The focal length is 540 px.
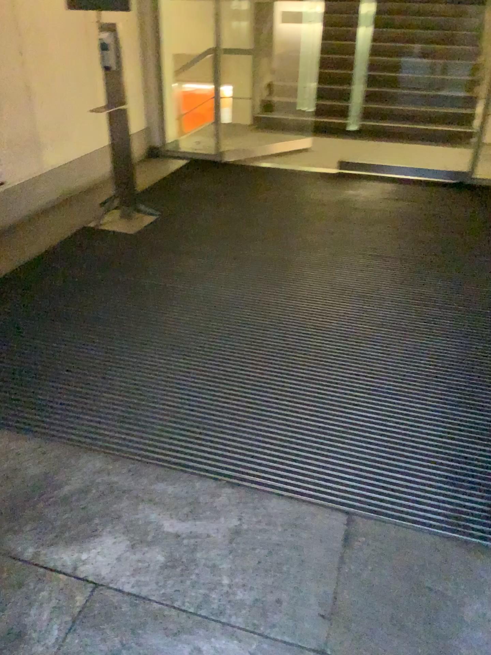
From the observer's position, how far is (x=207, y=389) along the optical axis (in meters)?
2.42

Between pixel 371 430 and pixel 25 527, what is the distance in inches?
51.9

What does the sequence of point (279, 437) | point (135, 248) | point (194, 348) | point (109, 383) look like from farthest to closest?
1. point (135, 248)
2. point (194, 348)
3. point (109, 383)
4. point (279, 437)

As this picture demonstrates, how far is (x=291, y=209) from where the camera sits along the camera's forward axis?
4.47 m

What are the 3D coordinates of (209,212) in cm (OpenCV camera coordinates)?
(-28, -87, 438)

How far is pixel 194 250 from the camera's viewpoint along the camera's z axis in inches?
146

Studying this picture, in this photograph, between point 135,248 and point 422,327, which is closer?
point 422,327

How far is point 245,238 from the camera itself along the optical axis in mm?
3943

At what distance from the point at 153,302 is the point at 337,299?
1.06 metres

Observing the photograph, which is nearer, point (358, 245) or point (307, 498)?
point (307, 498)

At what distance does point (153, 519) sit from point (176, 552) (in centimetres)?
15

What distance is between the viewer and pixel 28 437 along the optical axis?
6.91ft

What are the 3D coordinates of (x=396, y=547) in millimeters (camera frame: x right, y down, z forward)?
(479, 716, 1711)

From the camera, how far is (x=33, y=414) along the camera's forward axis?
222cm

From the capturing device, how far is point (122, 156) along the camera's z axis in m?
4.11

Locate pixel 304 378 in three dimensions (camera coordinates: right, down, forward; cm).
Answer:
(28, 27, 250)

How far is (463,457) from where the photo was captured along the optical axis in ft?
6.75

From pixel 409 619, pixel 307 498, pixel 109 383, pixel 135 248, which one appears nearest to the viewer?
pixel 409 619

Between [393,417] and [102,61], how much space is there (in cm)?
318

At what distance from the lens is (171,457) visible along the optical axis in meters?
2.03

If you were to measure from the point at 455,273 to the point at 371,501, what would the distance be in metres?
2.08

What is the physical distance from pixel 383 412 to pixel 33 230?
2889 mm

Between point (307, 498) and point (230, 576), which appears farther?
point (307, 498)
